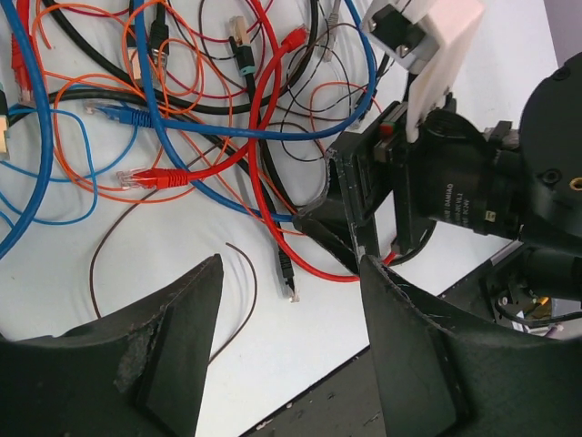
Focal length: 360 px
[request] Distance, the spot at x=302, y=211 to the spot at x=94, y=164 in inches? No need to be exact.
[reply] 6 in
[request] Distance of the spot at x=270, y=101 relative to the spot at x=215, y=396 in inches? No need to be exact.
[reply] 9 in
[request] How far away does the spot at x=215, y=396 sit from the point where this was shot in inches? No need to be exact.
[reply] 11 in
